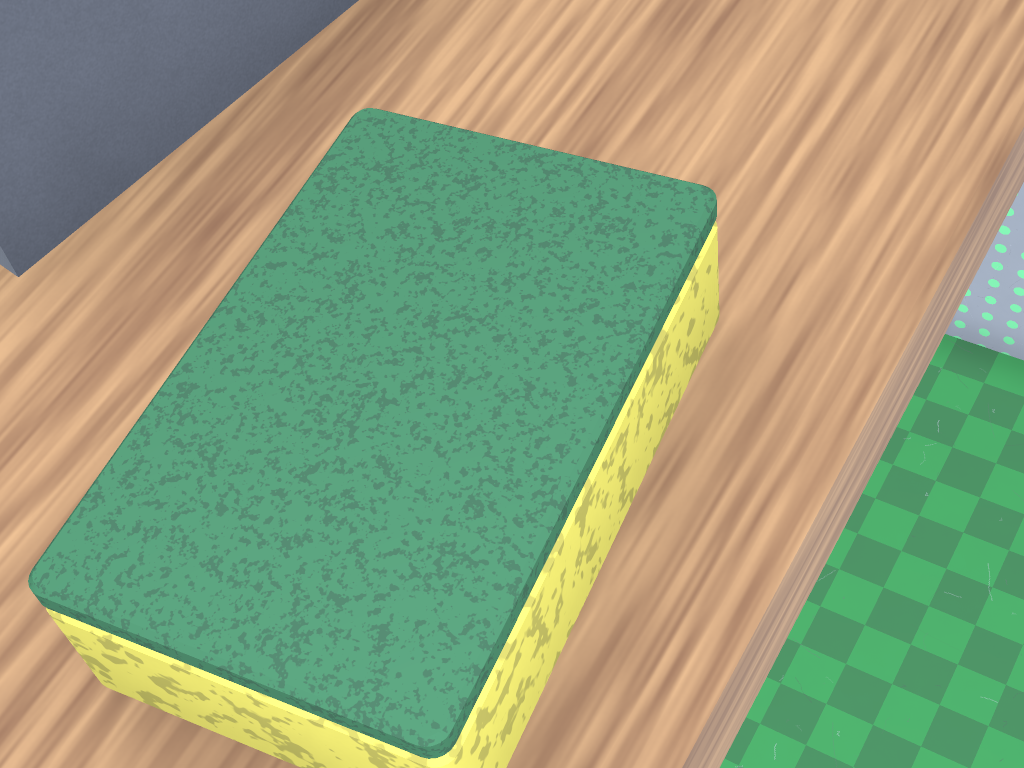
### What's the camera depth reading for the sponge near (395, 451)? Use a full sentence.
The estimated depth of the sponge near (395, 451) from the camera is 23.4 centimetres.

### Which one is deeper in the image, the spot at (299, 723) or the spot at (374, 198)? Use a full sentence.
Checking the spot at (374, 198) against the spot at (299, 723), the farther from the camera turns out to be the spot at (374, 198).

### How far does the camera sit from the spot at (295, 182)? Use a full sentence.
The photo places the spot at (295, 182) at a depth of 32.1 centimetres.

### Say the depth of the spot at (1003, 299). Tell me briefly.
The spot at (1003, 299) sits 132.1 centimetres from the camera.

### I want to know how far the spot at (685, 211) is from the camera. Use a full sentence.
From the viewpoint of this photo, the spot at (685, 211) is 25.6 centimetres away.

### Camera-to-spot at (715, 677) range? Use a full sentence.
Looking through the camera, the spot at (715, 677) is about 24.2 centimetres away.

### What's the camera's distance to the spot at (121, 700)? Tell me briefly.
The spot at (121, 700) sits 25.2 centimetres from the camera.

